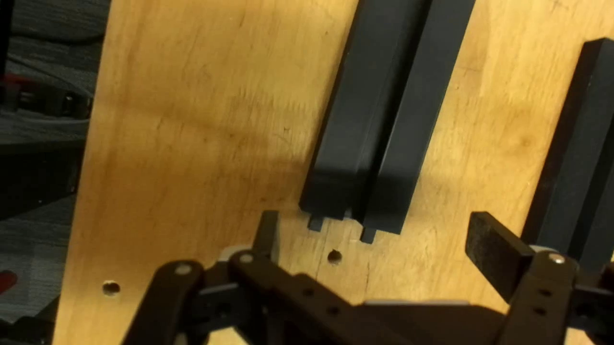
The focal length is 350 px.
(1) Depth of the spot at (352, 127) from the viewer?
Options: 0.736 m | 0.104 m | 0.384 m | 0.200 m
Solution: 0.200 m
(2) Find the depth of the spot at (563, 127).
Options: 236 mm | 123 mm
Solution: 236 mm
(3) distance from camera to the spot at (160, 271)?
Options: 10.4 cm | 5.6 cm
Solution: 10.4 cm
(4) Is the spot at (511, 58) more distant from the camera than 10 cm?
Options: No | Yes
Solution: Yes
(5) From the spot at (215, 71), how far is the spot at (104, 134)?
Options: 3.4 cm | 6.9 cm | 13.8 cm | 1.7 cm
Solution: 6.9 cm
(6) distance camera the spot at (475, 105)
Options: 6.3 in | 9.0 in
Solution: 9.0 in
